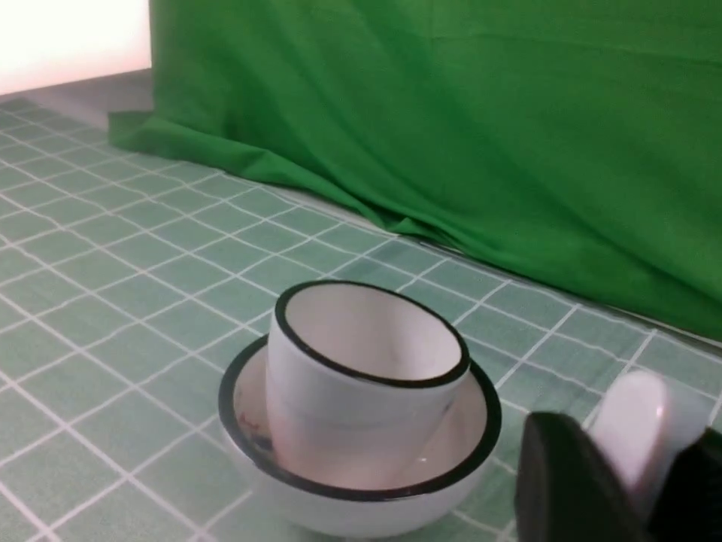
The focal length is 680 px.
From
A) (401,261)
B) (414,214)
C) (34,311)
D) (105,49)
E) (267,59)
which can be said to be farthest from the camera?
(105,49)

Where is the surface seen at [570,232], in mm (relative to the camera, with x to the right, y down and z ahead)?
(141, -26, 464)

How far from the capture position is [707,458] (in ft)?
0.296

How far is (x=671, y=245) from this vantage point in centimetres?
42.2

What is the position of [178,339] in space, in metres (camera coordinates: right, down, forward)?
(-0.106, 0.040, 0.395)

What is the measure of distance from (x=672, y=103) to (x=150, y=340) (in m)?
0.333

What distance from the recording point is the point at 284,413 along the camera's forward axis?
0.254 metres

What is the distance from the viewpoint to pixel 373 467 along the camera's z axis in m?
0.249

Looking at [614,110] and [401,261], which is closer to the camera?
[614,110]

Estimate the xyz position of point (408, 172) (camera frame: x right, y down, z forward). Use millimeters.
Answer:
(37, -77, 532)

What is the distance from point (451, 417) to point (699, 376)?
7.71 inches

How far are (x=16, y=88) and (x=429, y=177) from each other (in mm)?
763

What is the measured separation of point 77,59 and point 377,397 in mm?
945

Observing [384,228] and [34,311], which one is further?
[384,228]

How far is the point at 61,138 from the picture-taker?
0.691 metres

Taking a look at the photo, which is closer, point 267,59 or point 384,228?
point 384,228

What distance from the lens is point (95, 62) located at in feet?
3.316

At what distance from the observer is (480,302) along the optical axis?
44.6 centimetres

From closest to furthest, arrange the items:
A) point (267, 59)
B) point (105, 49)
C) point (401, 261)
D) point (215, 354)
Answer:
point (215, 354) < point (401, 261) < point (267, 59) < point (105, 49)

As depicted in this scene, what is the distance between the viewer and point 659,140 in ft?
1.357

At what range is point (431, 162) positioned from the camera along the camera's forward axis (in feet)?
1.690

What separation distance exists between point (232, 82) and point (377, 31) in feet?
0.572

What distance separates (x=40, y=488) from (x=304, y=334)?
0.137m
